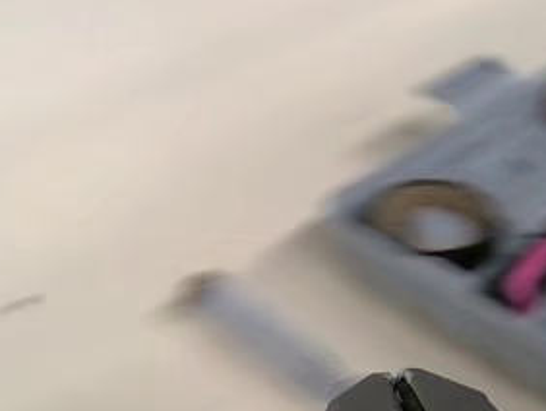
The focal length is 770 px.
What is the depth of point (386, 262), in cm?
24.9
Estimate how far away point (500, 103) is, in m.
0.323
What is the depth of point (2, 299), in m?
0.253
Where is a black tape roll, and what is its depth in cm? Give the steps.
Position in the image: (392, 210)
Edges: (375, 197), (498, 238)
Size in pixels = sqrt((498 - 375)^2 + (238 - 197)^2) = 130 px
Physical size: about 4.6 cm
Depth = focal length * physical size / size in pixels = 770 * 4.6 / 130 = 27.2 cm
